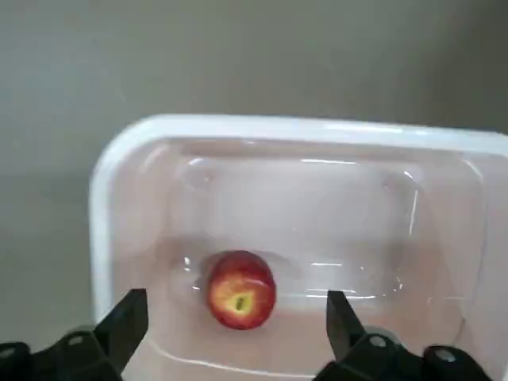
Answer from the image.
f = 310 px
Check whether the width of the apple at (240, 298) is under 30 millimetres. no
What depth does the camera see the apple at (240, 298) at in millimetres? approximately 304 millimetres
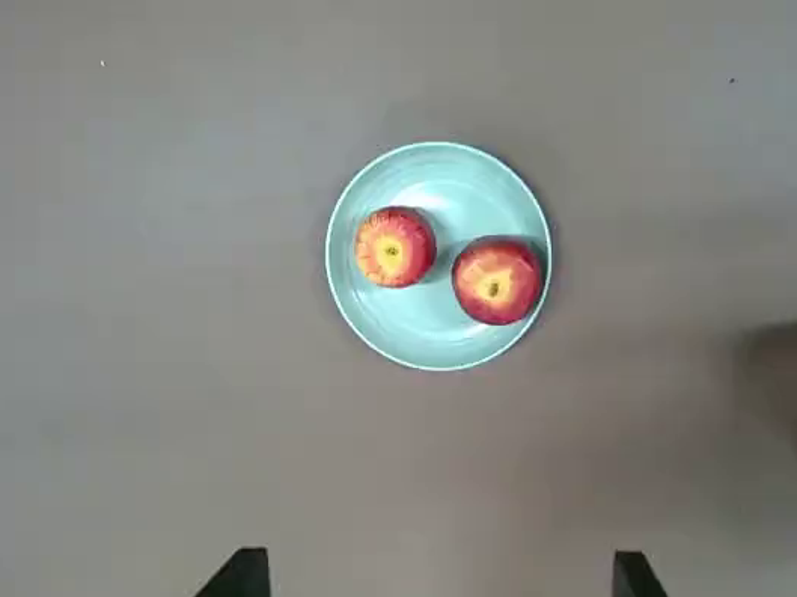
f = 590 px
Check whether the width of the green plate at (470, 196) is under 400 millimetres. yes
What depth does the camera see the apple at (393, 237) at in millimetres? approximately 471 millimetres
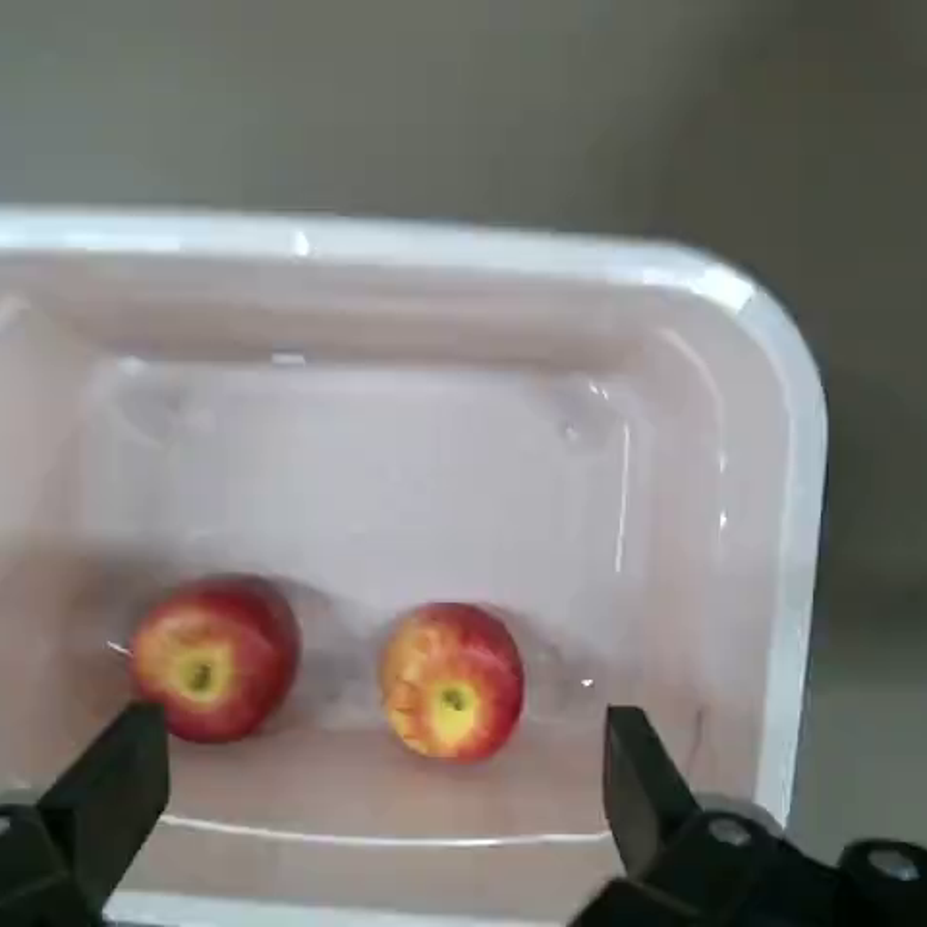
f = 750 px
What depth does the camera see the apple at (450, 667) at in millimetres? approximately 325 millimetres
